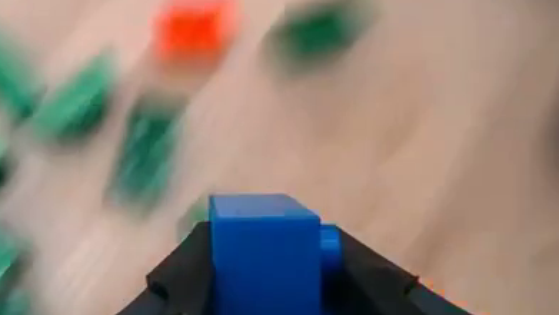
How far does point [85, 49] sit from the small blue block at [260, 287]? Report lengths in cm. Round it.
28cm
Quick one: the small blue block at [260, 287] nearer the lens than point [486, 172]? Answer yes or no.
yes
Find the depth of point [45, 57]. Report lengths in cm. Round it.
30cm
Tell me how much more distant point [312, 68] is than point [85, 49]. Report lengths in cm. Round it.
5cm
Q: distance between point [486, 172] and point [89, 186]? Report lengths in cm. Round it.
30cm
